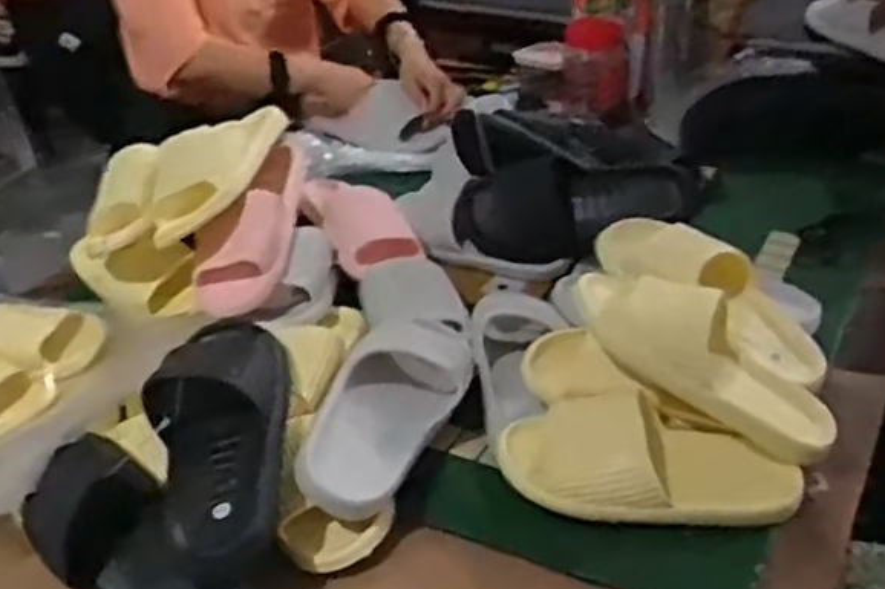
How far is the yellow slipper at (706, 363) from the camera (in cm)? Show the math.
Edges: (603, 302), (837, 435)
Real size across the line of sight ≈ 23.8 cm
Size in pixels = √((837 − 603)² + (435 − 302)²) = 269 px
Focal length ≈ 900 px
Depth = focal length × real size ÷ size in pixels = 900 × 23.8 ÷ 269 = 79.6 cm
